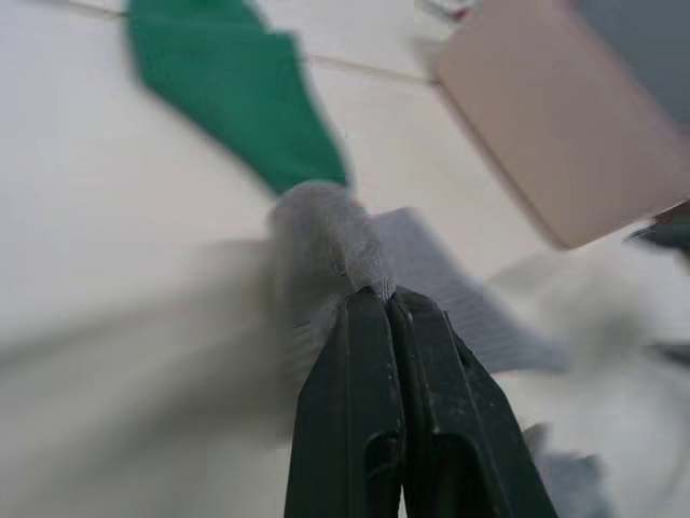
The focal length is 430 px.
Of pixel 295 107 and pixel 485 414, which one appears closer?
pixel 485 414

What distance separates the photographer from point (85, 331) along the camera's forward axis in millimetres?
128

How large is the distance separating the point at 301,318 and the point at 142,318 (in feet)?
0.180

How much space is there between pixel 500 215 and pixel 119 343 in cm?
26.9

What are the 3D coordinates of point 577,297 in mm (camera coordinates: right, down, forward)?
(170, 27, 308)

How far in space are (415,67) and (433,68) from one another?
1.7 centimetres

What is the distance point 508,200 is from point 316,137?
191mm

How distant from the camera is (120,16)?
207 mm

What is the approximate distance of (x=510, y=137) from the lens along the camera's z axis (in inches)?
13.55

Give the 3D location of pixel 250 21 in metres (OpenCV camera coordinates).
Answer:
(-0.057, -0.145, 0.256)

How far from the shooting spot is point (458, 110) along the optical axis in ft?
1.231

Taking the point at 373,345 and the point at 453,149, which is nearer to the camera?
the point at 373,345

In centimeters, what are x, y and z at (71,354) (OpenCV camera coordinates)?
(-7.9, 2.8, 12.3)

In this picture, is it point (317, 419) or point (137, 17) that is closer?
point (317, 419)

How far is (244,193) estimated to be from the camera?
0.635 ft

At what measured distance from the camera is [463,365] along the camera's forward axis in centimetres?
6.8

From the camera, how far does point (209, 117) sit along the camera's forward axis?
0.633 feet

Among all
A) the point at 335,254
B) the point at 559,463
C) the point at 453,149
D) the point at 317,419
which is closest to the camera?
the point at 317,419

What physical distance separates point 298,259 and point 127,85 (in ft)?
0.432

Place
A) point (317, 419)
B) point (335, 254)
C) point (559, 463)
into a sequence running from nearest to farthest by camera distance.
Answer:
point (317, 419)
point (335, 254)
point (559, 463)

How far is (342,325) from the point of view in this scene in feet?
0.242

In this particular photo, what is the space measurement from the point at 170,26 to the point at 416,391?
0.215 metres

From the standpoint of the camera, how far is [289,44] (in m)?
0.217
